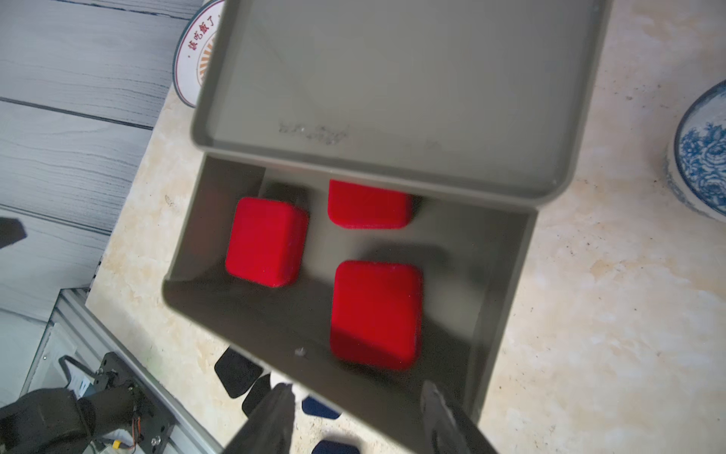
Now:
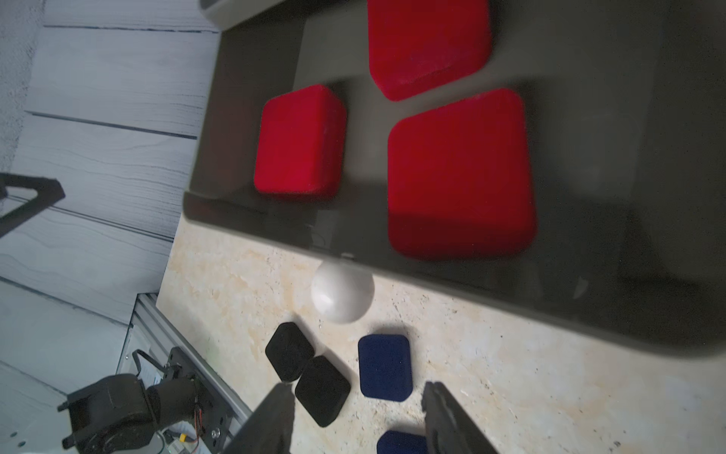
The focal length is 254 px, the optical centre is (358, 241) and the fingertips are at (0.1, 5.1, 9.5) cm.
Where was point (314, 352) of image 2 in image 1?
[262, 372]
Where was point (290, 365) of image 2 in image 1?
[239, 382]
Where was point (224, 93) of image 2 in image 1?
[210, 194]
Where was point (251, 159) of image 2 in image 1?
[228, 242]
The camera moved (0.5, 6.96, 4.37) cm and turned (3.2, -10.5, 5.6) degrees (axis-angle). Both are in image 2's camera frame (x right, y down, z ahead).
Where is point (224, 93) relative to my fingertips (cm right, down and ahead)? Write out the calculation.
In image 1: (210, 194)
Lens distortion: small
With the camera's turn undone = (210, 194) rotated by (-3.2, 10.5, -5.6) degrees = (265, 223)
Shift in y = 223 - 93 = 130 px
Pixels from centre = 223 - 241 = -18 px
Depth = (focal length * move down - pixels from centre * move ahead) / shift = (254 * 6.96 - (-18) * 4.37) / 130 = (1767.84 - (-78.66)) / 130 = 1846.5 / 130 = 14.2 cm
Right of the camera: about -7.5 cm
Down from the camera: about -7.8 cm
Offset = (right, down, depth) - fingertips = (-7.5, -7.8, 14.2) - (0.1, 5.1, 9.5) = (-7.6, -12.9, 4.7) cm
Is that point where the fingertips would close? no
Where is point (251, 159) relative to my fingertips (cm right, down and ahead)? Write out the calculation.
In image 1: (228, 242)
Lens distortion: small
With the camera's turn undone = (228, 242) rotated by (-3.2, 10.5, -5.6) degrees = (283, 265)
Shift in y = 265 - 159 = 106 px
Pixels from centre = 265 - 241 = 24 px
Depth = (focal length * move down - pixels from centre * move ahead) / shift = (254 * 6.96 - 24 * 4.37) / 106 = (1767.84 - 104.88) / 106 = 1662.96 / 106 = 15.7 cm
Right of the camera: about -6.6 cm
Down from the camera: about -4.8 cm
Offset = (right, down, depth) - fingertips = (-6.6, -4.8, 15.7) - (0.1, 5.1, 9.5) = (-6.7, -9.9, 6.2) cm
Is that point where the fingertips would close? no
